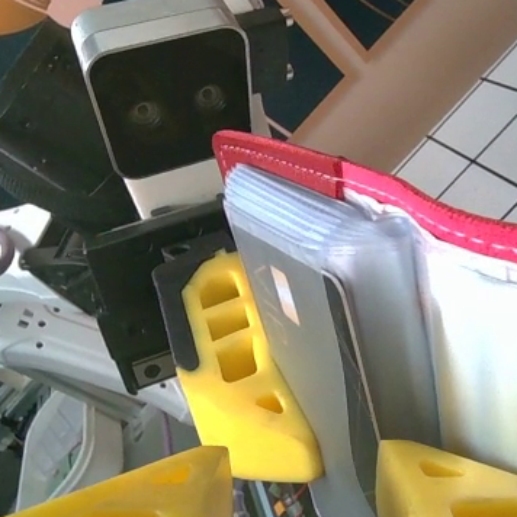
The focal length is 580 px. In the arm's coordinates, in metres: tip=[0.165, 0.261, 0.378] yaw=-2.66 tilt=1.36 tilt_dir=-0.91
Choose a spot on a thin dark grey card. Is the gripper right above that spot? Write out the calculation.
Thin dark grey card: pixel (328, 387)
Going straight down, the gripper lands: right of the image
Error right in the image ≈ 0.003 m
Error up in the image ≈ 0.016 m
Image right, in the arm's axes = (cos(yaw), sin(yaw)) = (cos(-2.66), sin(-2.66)) = (-0.886, -0.463)
Image up, in the arm's axes = (-sin(yaw), cos(yaw)) = (0.463, -0.886)
Move = error right × image right + error up × image up = 0.003 × (-0.886, -0.463) + 0.016 × (0.463, -0.886) = (0.005, -0.016) m
New position = tip + move = (0.165, 0.261) + (0.005, -0.016) = (0.170, 0.245) m
Length of the move = √(0.005² + (-0.016)²) = 0.017 m
Lined up (within 0.02 m)? 0.017 < 0.02, so yes
